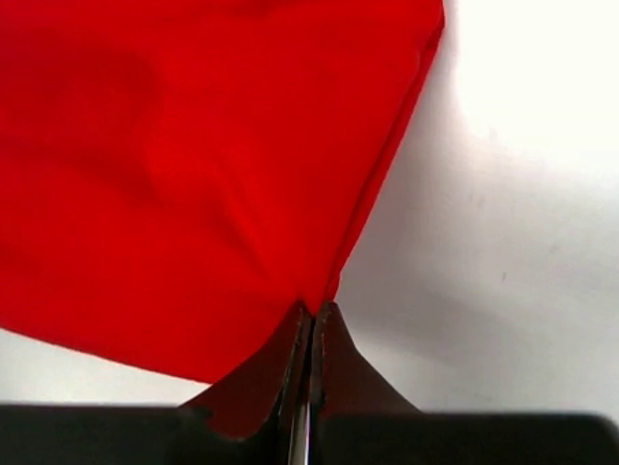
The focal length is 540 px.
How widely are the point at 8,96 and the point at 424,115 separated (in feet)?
0.69

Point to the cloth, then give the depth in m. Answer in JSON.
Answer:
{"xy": [149, 123], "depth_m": 0.264}

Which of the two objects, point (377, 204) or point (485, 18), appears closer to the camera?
point (485, 18)

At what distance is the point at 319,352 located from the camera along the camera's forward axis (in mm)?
104

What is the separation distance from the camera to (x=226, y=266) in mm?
262

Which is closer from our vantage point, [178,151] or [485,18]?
[485,18]

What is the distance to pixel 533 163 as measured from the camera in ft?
0.74

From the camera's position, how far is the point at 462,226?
0.793ft

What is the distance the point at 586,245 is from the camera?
223 millimetres

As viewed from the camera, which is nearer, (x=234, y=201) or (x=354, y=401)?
(x=354, y=401)

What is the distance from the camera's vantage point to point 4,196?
292 mm

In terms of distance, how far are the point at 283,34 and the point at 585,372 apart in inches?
8.03

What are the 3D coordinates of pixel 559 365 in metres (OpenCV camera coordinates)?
(0.116, 0.061, 0.238)

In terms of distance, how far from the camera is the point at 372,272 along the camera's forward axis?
10.33 inches

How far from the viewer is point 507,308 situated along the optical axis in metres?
0.24

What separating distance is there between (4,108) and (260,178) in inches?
5.75

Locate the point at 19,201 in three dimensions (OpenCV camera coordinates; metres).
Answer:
(-0.153, -0.016, 0.290)

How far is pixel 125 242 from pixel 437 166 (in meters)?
0.16
